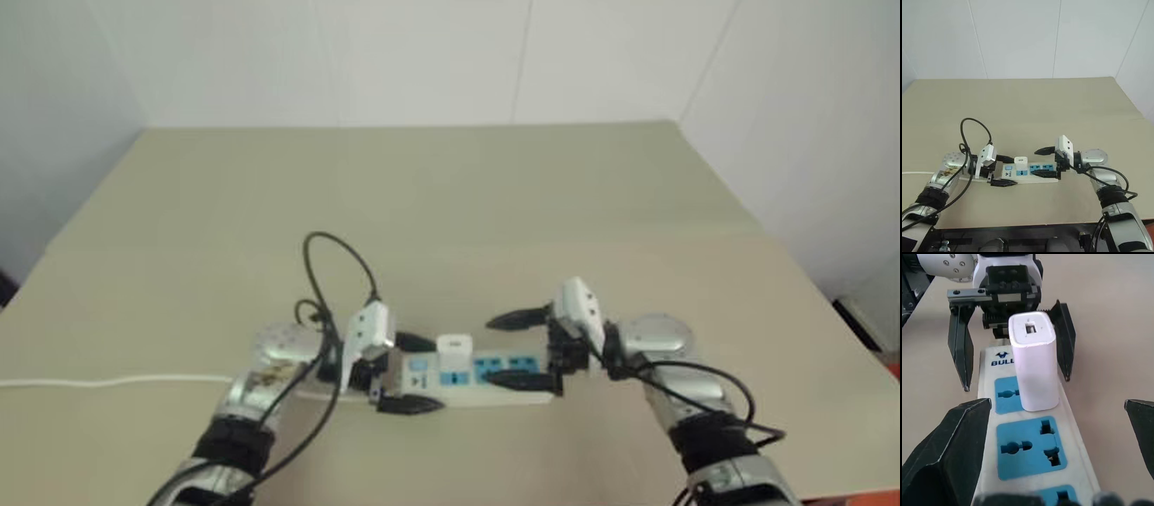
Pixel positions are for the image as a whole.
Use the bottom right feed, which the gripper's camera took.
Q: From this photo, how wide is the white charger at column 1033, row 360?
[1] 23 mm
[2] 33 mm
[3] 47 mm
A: 1
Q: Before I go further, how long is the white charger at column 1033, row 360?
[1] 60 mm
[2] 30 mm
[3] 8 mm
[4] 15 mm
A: 1
